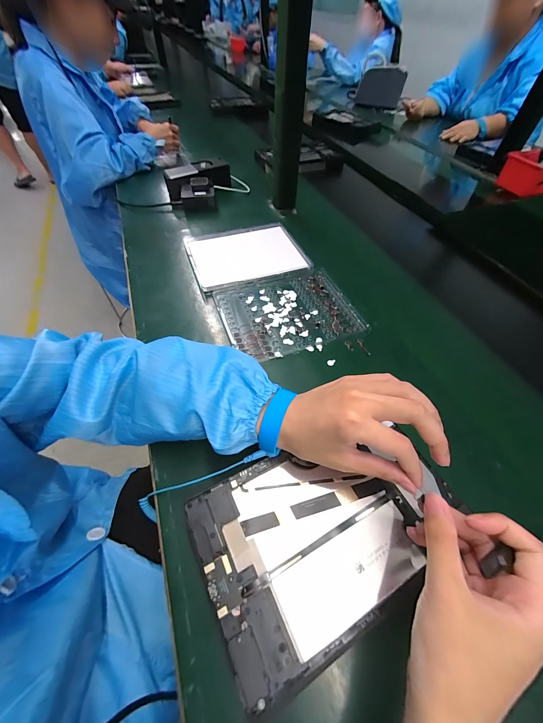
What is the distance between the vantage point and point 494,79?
107.0 centimetres

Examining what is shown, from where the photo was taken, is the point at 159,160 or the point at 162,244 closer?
the point at 162,244

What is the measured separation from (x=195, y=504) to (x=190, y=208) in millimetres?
644

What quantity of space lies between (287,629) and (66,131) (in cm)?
105.0

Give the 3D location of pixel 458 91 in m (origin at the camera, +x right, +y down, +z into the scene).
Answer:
(0.811, -1.175, 1.189)

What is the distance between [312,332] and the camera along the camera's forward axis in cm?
42.3

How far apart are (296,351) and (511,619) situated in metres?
0.309

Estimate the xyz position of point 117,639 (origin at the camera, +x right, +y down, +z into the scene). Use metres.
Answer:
(-0.175, 0.317, 0.312)

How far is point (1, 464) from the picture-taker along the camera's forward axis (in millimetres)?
251

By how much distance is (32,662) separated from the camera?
0.650 feet

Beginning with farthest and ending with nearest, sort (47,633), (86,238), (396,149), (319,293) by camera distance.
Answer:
(396,149), (86,238), (319,293), (47,633)

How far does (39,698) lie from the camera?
18.0 centimetres

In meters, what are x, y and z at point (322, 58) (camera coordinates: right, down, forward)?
(0.315, -1.862, 1.681)

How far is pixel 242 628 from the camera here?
20.8cm

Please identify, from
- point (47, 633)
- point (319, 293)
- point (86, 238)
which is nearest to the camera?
point (47, 633)

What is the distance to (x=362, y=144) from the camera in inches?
46.18

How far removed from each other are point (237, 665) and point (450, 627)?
0.483 ft

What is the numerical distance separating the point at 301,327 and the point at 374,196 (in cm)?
66.5

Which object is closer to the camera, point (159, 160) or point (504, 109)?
point (159, 160)

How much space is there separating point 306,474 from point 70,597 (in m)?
0.243

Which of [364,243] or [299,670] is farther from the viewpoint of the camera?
[364,243]

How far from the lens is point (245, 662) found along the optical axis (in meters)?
0.196

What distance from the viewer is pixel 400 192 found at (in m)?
0.780
